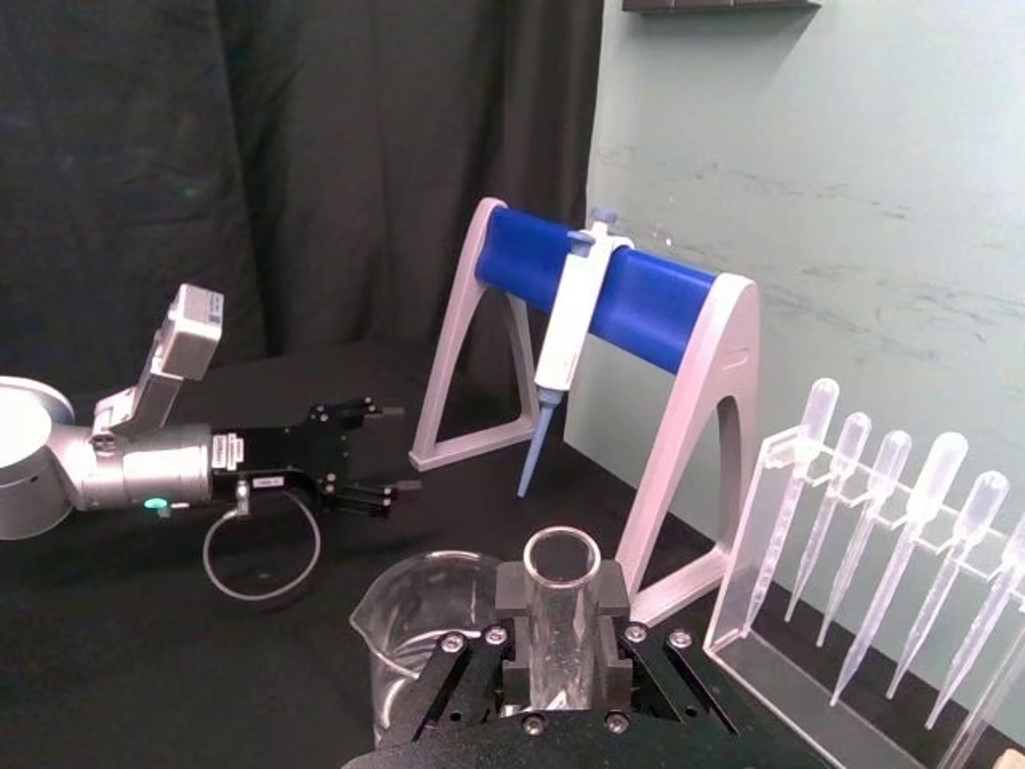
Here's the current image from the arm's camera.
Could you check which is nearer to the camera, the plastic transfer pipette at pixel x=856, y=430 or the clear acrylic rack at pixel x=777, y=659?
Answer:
The plastic transfer pipette
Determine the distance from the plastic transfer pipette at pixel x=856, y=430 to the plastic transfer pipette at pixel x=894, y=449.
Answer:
About 2.2 cm
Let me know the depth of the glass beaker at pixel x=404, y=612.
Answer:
About 37.2 cm
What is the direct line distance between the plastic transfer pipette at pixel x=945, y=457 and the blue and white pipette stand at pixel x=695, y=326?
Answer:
About 15.5 cm
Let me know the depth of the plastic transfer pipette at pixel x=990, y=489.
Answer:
About 30.5 cm
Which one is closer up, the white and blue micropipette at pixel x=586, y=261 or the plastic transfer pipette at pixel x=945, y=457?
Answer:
The plastic transfer pipette
